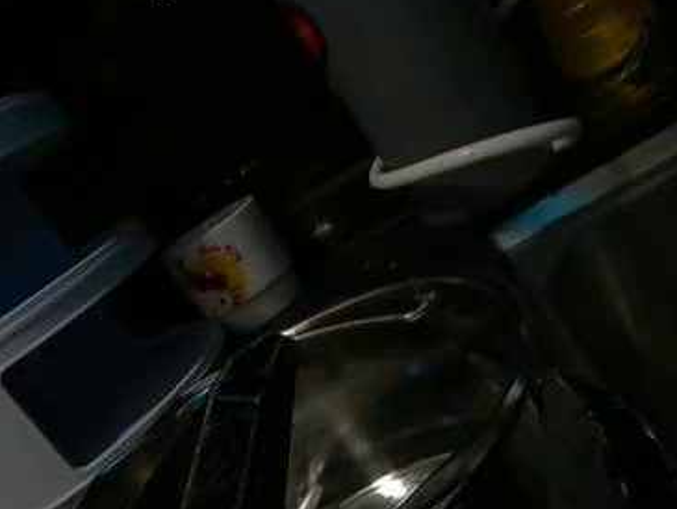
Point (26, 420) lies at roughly 44 cm from the camera.
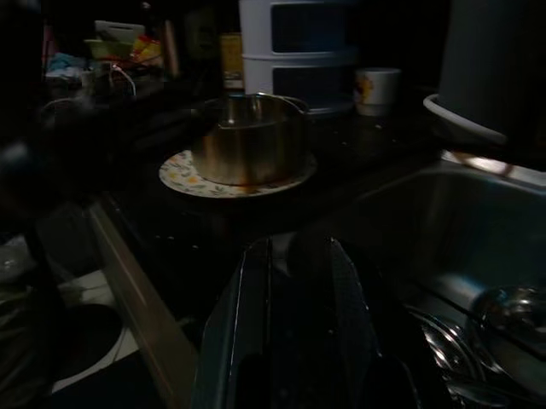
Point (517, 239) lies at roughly 46 cm from the camera.
